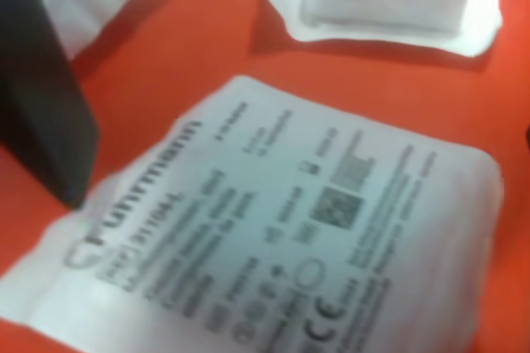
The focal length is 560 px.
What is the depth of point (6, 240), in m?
0.137
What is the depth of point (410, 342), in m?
0.094
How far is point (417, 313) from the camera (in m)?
0.096
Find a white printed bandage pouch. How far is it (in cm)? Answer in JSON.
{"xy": [279, 269], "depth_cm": 9.9}
